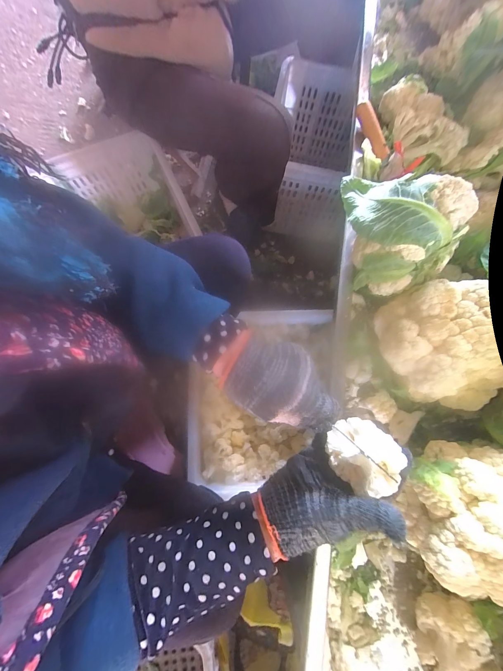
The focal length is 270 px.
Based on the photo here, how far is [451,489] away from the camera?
28.8 centimetres

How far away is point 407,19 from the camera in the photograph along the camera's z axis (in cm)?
59.1

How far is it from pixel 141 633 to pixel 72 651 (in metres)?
0.052

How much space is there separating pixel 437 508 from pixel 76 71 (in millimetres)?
1690

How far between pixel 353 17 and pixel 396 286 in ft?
2.432

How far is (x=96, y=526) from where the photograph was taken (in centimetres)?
18.9

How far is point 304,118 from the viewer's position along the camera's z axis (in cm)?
85.1

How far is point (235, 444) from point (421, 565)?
1.128 ft

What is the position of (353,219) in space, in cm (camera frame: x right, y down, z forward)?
(13.5, -15.4, 35.2)

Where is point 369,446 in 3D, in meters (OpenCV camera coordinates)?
(0.118, 0.111, 0.265)

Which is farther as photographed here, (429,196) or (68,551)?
(429,196)

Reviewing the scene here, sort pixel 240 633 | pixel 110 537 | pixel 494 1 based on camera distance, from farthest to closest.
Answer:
pixel 240 633, pixel 494 1, pixel 110 537

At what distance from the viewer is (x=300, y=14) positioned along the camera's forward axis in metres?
0.621

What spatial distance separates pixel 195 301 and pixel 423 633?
0.493 m

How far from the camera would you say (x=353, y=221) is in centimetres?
35.0

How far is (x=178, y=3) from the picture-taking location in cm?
47.5

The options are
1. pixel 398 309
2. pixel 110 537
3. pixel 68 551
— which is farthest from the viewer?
pixel 398 309

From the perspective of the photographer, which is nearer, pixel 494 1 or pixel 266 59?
pixel 494 1

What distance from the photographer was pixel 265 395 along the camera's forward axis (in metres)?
0.247

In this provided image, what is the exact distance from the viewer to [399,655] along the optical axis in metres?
0.346

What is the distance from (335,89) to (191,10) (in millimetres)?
443

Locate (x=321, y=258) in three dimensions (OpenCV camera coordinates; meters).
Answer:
(0.229, -0.252, 0.865)

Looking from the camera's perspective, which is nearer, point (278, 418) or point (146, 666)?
point (278, 418)
